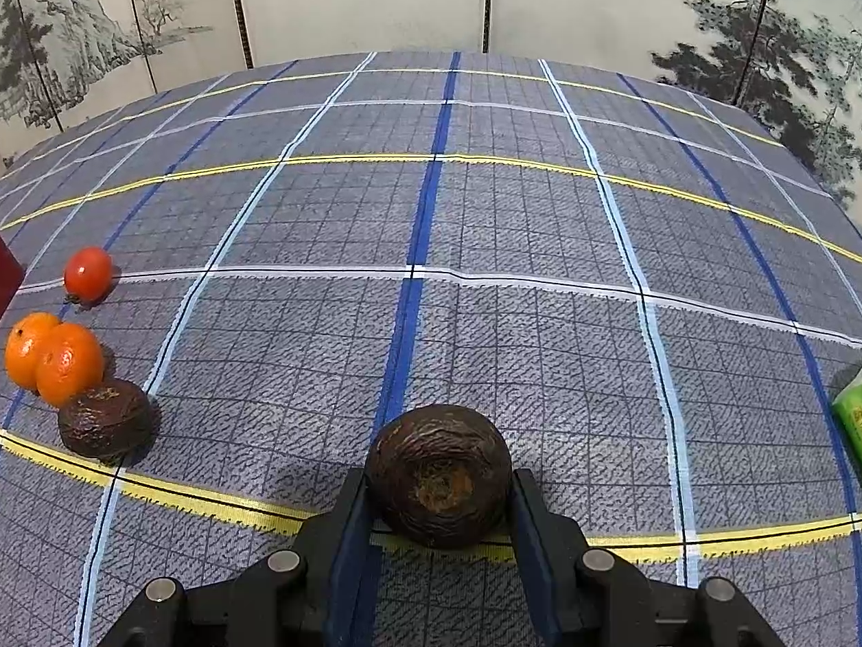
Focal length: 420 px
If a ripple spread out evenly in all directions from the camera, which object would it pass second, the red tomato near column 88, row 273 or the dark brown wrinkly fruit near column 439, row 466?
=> the red tomato
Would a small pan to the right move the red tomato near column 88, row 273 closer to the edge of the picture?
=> yes
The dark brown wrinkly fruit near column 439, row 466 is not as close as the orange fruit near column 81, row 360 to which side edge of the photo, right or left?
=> left
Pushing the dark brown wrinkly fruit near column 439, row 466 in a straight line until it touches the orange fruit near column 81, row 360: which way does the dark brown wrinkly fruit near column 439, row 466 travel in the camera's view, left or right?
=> left
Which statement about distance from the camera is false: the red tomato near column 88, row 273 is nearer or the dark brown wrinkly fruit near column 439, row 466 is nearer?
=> the red tomato is nearer
